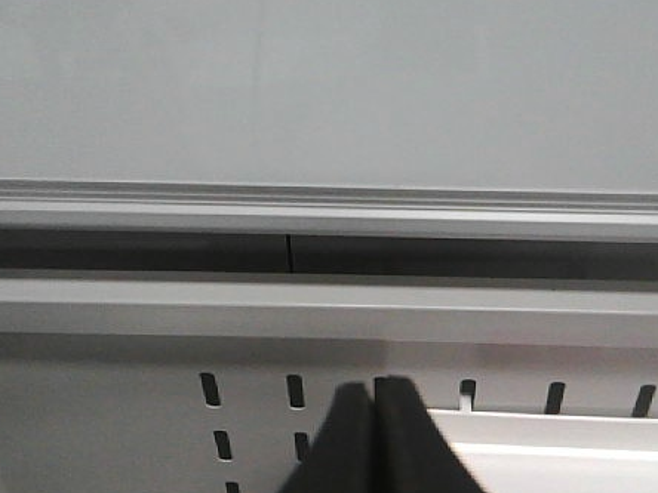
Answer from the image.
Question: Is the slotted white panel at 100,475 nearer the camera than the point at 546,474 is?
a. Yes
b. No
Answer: b

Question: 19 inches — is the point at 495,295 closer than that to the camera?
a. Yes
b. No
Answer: a

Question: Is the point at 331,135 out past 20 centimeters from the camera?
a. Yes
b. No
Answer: a

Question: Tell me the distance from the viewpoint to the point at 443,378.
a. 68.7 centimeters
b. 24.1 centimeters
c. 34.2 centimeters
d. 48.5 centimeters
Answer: c

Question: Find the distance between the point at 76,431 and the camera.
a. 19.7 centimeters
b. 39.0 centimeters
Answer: b

